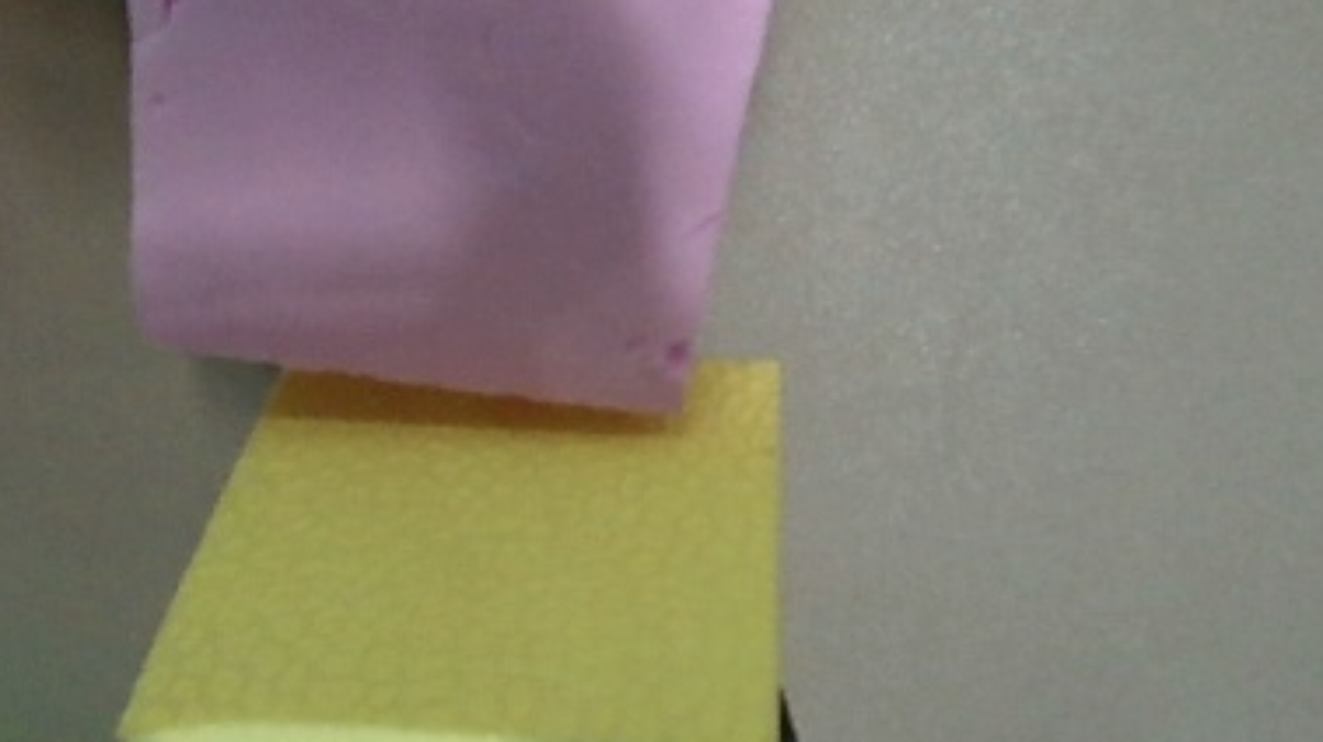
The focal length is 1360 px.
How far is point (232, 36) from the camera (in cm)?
12.7
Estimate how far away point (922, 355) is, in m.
0.207
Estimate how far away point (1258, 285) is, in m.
0.198
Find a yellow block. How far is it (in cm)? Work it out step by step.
Location: (456, 698)
Edges: (127, 739), (775, 732)
Apparent span = sqrt((775 - 127)**2 + (739 - 732)**2) = 648 px
Physical span ~ 5.8 cm
Depth = focal length * physical span / apparent span = 1360 * 5.8 / 648 = 12.2 cm
